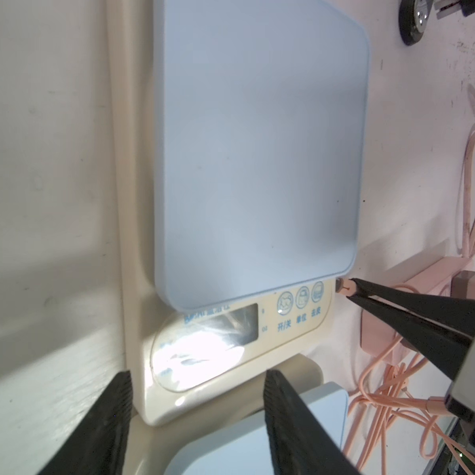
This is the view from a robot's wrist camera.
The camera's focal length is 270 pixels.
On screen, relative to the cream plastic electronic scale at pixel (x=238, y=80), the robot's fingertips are lower.
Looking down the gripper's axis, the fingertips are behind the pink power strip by 16.6 centimeters.
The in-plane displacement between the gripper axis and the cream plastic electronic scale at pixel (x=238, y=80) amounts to 1.4 centimeters right and 9.1 centimeters up.
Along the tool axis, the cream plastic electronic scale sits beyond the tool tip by 5.5 centimeters.
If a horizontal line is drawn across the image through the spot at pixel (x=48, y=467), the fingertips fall above it.
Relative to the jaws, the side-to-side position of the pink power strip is 24.2 centimeters right.
